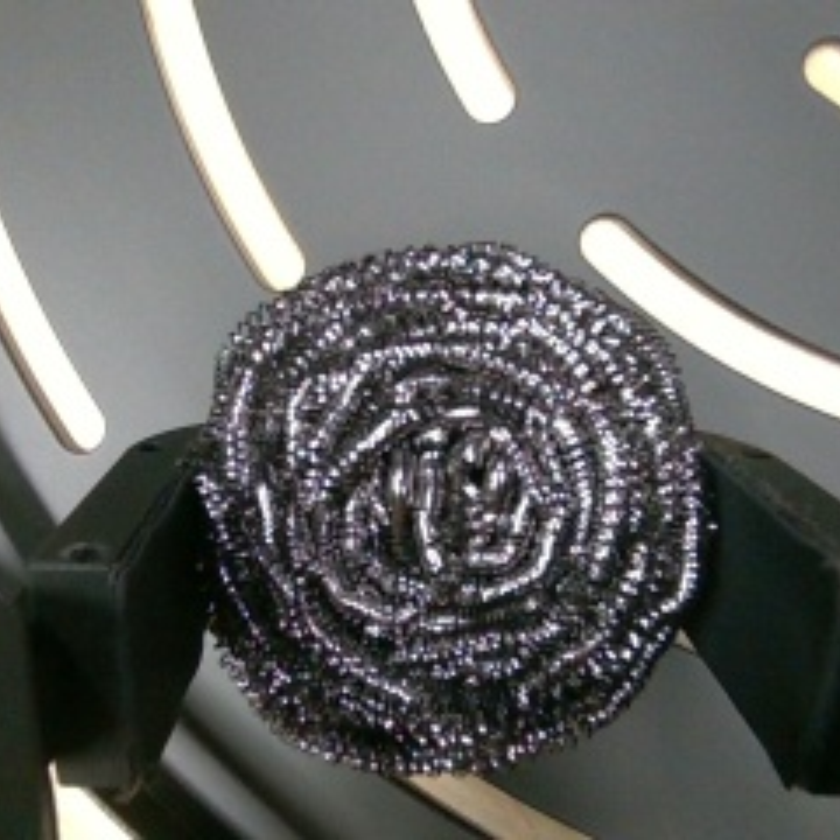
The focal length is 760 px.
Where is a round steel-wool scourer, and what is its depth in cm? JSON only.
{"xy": [453, 484], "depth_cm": 7.7}
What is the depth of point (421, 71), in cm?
11.6
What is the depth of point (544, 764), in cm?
11.9
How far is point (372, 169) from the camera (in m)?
0.12
